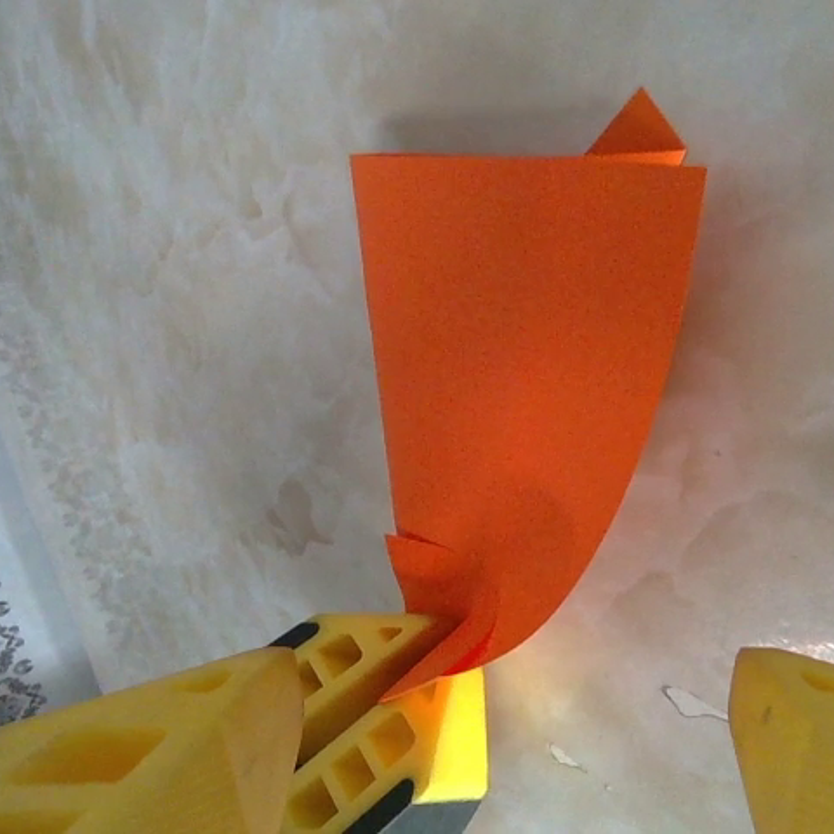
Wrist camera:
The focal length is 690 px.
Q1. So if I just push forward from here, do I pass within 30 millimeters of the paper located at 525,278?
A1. no

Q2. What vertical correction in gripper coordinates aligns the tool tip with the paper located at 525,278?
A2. 4.0 centimeters up

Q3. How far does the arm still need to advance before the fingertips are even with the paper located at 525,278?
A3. 6.2 centimeters

